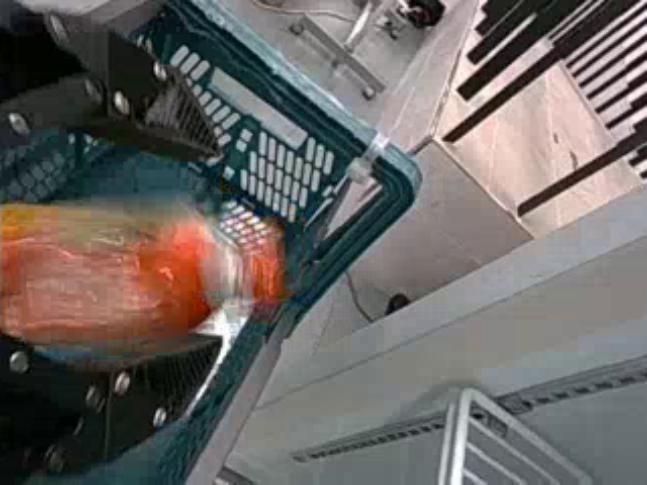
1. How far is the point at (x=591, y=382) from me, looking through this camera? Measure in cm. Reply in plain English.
Along the camera's viewing axis, the point at (x=591, y=382) is 26.0cm out.
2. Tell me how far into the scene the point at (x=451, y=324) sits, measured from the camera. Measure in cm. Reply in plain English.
The point at (x=451, y=324) sits 27.5cm from the camera.
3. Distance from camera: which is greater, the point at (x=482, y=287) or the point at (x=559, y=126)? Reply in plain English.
Ranking the point at (x=482, y=287) and the point at (x=559, y=126) by depth, the farther comes out as the point at (x=559, y=126).
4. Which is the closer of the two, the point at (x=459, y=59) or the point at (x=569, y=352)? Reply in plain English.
Weighing the point at (x=459, y=59) against the point at (x=569, y=352) for camera distance, the nearer is the point at (x=569, y=352).
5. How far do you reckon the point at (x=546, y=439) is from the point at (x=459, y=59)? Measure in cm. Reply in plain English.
The direct distance between the point at (x=546, y=439) and the point at (x=459, y=59) works out to 126.1cm.
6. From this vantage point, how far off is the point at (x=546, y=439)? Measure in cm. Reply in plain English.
The camera is separated from the point at (x=546, y=439) by 32.0cm.
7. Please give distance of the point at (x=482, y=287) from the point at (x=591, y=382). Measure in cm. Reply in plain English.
Taking depth into account, the point at (x=482, y=287) and the point at (x=591, y=382) are 9.1cm apart.
